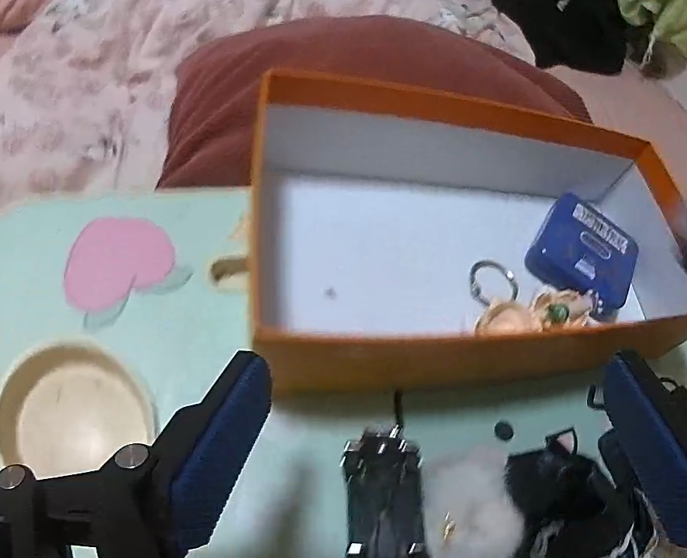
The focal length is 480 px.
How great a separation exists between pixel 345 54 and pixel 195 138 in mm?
105

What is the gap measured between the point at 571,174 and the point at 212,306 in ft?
0.726

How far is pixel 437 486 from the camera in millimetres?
164

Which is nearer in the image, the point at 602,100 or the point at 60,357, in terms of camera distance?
the point at 60,357

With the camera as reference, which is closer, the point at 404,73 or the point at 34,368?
the point at 34,368

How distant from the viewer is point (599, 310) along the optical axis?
23.3 centimetres

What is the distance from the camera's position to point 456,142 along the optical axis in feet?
0.801

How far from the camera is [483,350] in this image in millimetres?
170

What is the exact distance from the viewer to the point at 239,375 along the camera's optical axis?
0.104 m

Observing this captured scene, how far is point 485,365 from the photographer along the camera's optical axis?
18.8 cm

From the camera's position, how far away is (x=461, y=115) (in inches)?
9.03

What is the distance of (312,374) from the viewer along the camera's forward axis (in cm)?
17.8

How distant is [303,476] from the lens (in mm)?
186

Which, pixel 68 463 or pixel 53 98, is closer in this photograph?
pixel 68 463

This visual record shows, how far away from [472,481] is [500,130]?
0.177 m

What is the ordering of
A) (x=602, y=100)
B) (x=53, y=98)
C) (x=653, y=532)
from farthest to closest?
(x=602, y=100) → (x=53, y=98) → (x=653, y=532)

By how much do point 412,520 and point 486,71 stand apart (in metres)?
0.283

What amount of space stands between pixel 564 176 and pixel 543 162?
2.2cm

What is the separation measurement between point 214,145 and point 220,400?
7.36 inches

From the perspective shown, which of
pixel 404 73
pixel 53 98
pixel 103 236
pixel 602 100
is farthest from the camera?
pixel 602 100

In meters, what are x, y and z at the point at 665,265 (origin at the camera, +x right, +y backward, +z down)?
(0.189, -0.239, -0.004)

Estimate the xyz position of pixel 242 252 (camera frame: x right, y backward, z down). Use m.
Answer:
(-0.050, -0.232, -0.012)

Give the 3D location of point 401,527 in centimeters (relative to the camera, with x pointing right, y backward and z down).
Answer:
(1.7, -15.5, 8.9)
